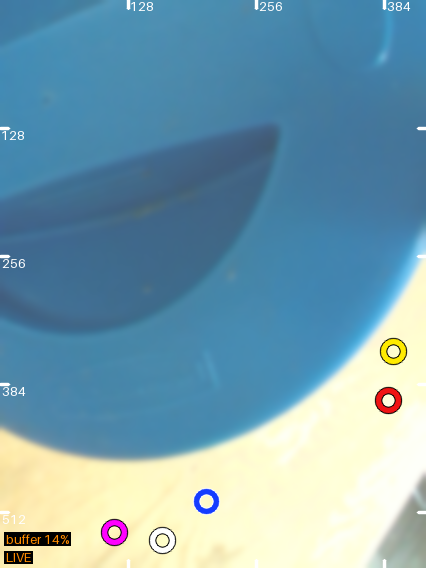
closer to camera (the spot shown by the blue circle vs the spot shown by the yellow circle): the spot shown by the blue circle
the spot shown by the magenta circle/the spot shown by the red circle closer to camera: the spot shown by the magenta circle
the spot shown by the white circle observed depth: 356 mm
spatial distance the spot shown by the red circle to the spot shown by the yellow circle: 55 mm
